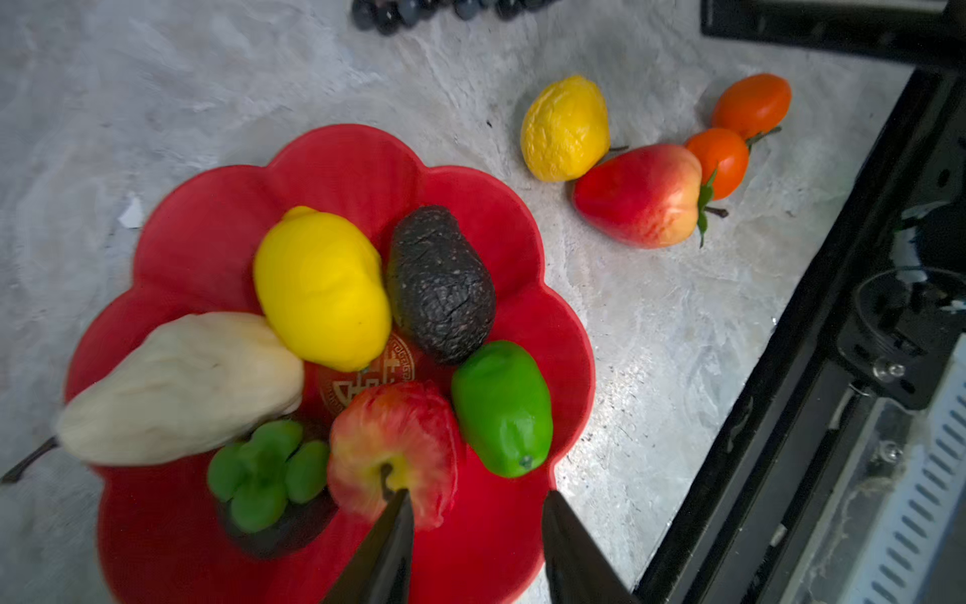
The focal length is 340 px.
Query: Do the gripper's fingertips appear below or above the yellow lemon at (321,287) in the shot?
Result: Below
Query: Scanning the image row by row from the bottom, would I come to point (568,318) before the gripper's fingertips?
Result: No
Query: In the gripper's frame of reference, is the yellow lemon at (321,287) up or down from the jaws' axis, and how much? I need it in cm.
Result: Up 2.3 cm
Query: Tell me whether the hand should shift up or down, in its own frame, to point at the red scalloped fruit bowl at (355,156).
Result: Up
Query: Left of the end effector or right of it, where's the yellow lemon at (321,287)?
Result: Left
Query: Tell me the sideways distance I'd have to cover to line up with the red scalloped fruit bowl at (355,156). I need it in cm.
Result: Left 6.7 cm
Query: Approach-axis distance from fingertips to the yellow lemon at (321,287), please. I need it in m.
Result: 0.091 m
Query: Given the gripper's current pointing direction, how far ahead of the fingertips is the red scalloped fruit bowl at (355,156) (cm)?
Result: 15.0 cm
